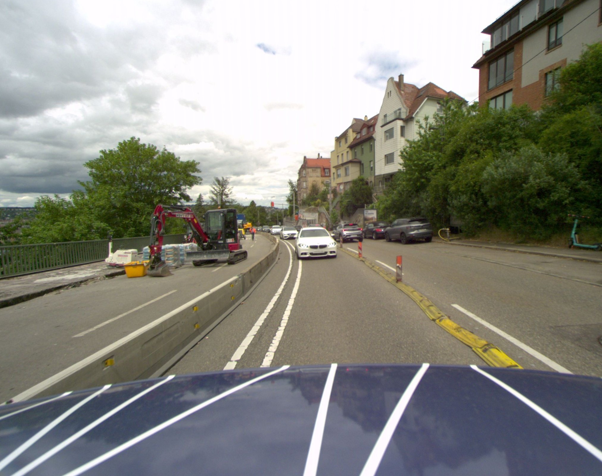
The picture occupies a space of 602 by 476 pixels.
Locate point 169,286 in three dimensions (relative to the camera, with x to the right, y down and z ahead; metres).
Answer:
(-3.92, 1.47, 8.93)

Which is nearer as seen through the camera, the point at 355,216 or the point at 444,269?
the point at 444,269

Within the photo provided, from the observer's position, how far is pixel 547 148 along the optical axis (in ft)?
32.2

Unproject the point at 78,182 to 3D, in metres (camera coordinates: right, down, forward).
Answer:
(-17.09, -4.39, 23.53)

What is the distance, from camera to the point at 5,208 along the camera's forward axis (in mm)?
24390

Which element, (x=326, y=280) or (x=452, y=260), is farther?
(x=452, y=260)

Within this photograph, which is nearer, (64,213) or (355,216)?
(64,213)

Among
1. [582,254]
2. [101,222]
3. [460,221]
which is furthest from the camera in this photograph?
[101,222]

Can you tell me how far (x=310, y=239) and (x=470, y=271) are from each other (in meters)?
7.27

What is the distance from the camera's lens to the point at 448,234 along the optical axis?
16.7 meters

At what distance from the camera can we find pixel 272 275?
31.9 feet

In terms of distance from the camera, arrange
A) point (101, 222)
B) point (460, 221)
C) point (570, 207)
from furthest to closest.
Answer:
1. point (101, 222)
2. point (460, 221)
3. point (570, 207)

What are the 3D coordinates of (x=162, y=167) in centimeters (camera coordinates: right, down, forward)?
(-1065, -555, 2284)

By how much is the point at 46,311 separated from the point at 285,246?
15.9 meters

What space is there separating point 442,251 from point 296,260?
23.2 ft

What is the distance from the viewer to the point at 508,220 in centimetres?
1299

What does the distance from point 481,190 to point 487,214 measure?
1870mm

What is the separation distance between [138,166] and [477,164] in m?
23.5

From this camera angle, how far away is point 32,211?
969 inches

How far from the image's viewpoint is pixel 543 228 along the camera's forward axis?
32.7ft

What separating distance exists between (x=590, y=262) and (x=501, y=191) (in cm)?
518

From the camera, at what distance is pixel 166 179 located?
23.9 m

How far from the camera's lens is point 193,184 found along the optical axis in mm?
26322
